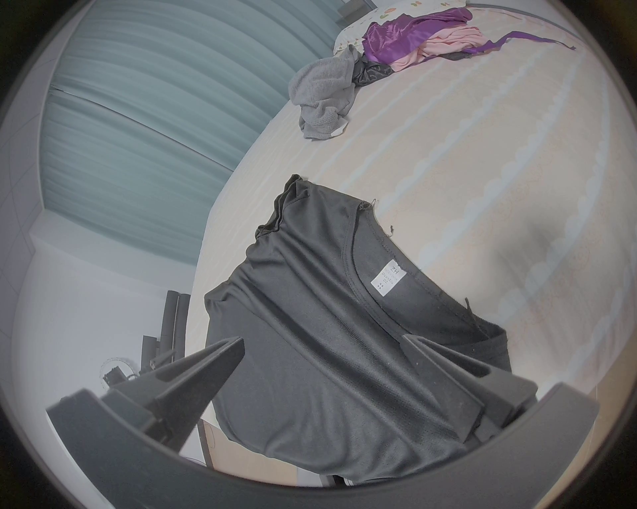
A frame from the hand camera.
Question: What is the depth value of the spot at x=260, y=143?
(1) 22 inches
(2) 15 inches
(3) 32 inches
(4) 48 inches
Answer: (3)

Question: What is the depth value of the spot at x=387, y=285?
(1) 4 inches
(2) 6 inches
Answer: (2)

Question: What is the depth value of the spot at x=423, y=184?
(1) 6 inches
(2) 10 inches
Answer: (1)

Question: What is the depth value of the spot at x=320, y=350?
(1) 7 inches
(2) 4 inches
Answer: (1)

Question: What is the depth value of the spot at x=198, y=135?
(1) 393 inches
(2) 88 inches
(3) 41 inches
(4) 186 inches
Answer: (3)

Question: What is the depth value of the spot at x=176, y=261?
(1) 266 inches
(2) 83 inches
(3) 148 inches
Answer: (2)

